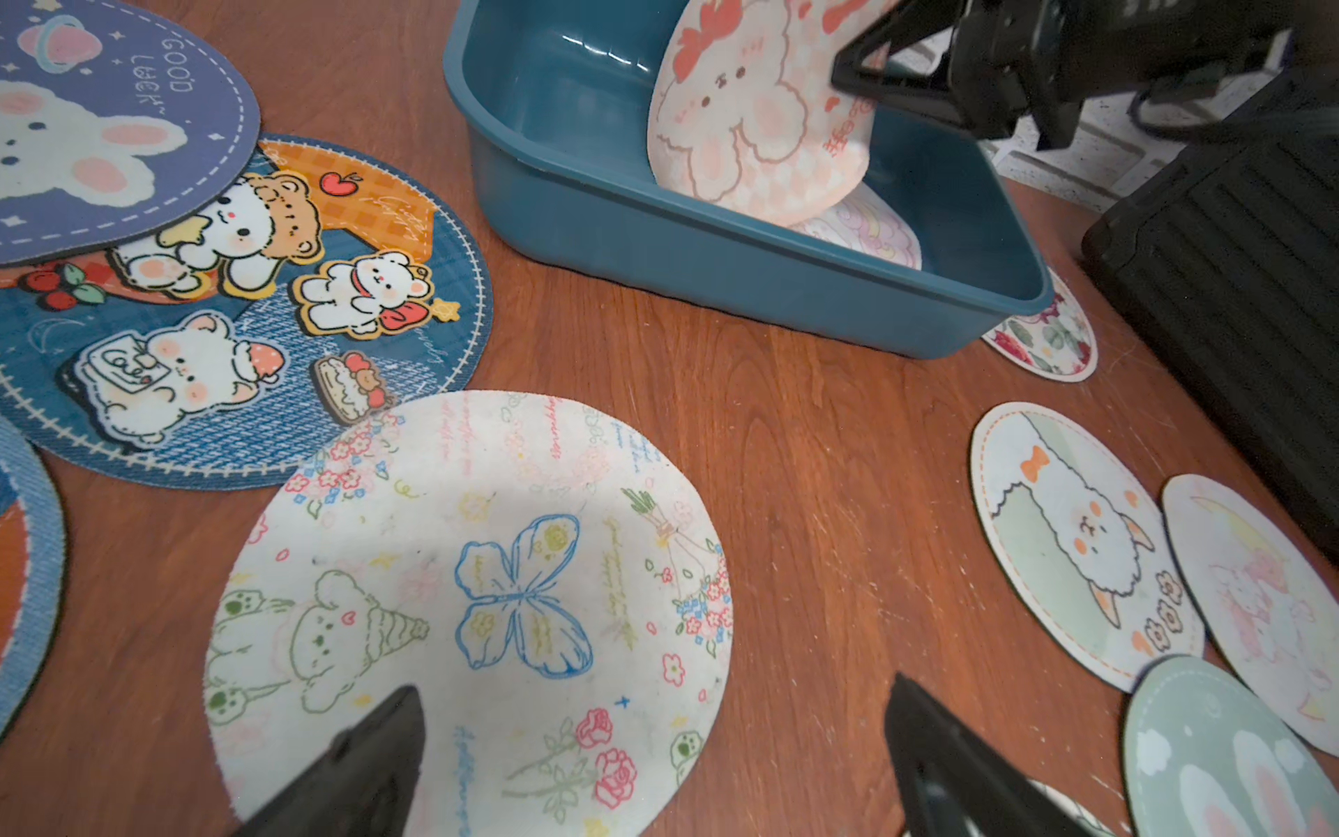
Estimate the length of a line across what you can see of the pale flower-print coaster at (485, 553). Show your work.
Physical span ≈ 18.1 cm
Edges: (215, 614), (732, 614)
Span in the image = 732 - 215 = 517 px
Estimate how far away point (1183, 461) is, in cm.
37.6
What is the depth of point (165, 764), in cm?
13.2
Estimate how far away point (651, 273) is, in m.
0.25
